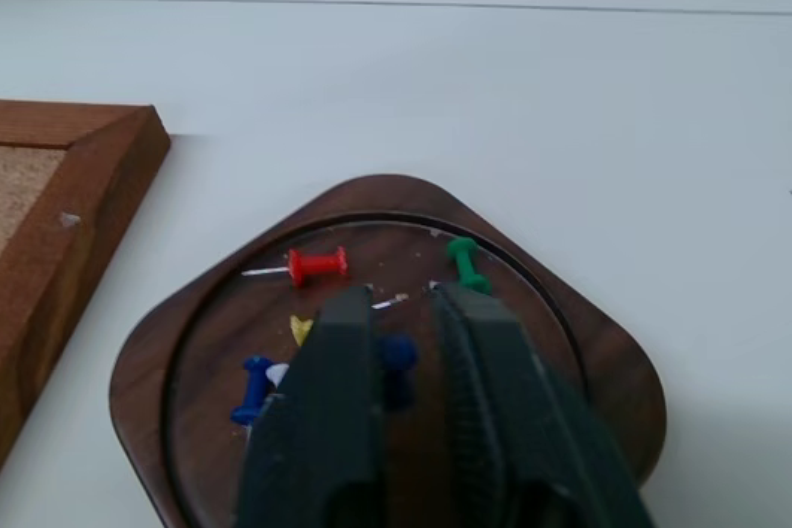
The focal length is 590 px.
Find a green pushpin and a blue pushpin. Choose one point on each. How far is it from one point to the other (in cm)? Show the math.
Green pushpin: at (460, 249), depth ≈ 13.5 cm
Blue pushpin: at (257, 385), depth ≈ 11.8 cm
Gap in the image plane ≈ 5.2 cm
Depth gap = 13.5 − 11.8 = 1.7 cm
Total distance = √(gap in the image plane² + depth gap²) = √(5.2² + 1.7²) = 5.5 cm
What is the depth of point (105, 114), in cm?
16.8
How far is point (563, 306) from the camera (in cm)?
12.6
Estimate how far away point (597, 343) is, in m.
0.120
